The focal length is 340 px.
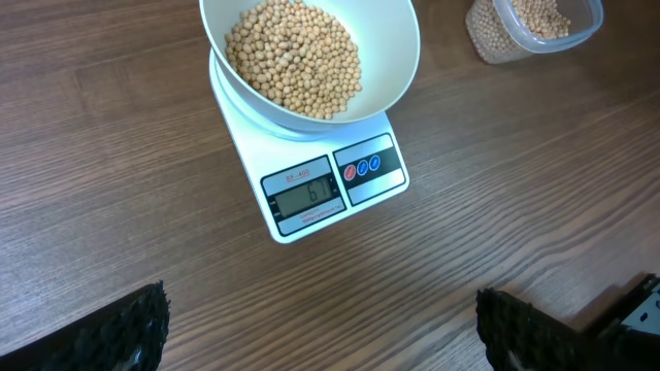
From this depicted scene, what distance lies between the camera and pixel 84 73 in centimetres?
27.8

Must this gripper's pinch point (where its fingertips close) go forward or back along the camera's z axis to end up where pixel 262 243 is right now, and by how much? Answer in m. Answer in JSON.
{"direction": "forward", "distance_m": 0.204}

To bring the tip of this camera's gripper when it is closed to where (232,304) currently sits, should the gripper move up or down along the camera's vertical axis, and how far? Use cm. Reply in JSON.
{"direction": "down", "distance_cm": 6.6}

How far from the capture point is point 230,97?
0.28 m

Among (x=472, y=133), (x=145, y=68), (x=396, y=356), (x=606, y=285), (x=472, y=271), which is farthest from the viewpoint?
(x=606, y=285)

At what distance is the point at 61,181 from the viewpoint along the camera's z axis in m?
0.26

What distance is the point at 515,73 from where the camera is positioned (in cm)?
44.6

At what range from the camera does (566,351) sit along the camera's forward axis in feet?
0.22

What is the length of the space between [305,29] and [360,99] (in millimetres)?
80

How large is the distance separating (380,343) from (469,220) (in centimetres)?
16.8

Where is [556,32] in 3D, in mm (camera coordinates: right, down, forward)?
(293, -200, 431)

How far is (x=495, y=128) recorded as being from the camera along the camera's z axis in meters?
0.41

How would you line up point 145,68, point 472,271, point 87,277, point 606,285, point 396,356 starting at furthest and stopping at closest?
point 606,285 > point 472,271 > point 396,356 > point 145,68 > point 87,277

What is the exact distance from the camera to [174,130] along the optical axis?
0.961 ft

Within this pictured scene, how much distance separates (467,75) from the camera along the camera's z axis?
417mm

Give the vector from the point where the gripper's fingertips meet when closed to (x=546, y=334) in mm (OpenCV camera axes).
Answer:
(48, -2, -23)

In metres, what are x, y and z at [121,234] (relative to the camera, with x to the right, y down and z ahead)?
(-0.167, 0.038, 0.265)

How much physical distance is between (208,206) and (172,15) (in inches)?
7.24

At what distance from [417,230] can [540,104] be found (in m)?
0.27

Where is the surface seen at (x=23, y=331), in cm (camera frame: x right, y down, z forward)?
(-21.8, 10.3, 23.5)

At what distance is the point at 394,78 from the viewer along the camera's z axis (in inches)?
10.88

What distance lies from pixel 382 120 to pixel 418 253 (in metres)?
0.14

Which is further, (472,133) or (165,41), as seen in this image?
(472,133)

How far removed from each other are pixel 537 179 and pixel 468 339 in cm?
21.9

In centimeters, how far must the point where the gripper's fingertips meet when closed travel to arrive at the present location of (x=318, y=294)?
22.2

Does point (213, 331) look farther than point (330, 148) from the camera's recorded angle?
No

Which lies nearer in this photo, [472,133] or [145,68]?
[145,68]
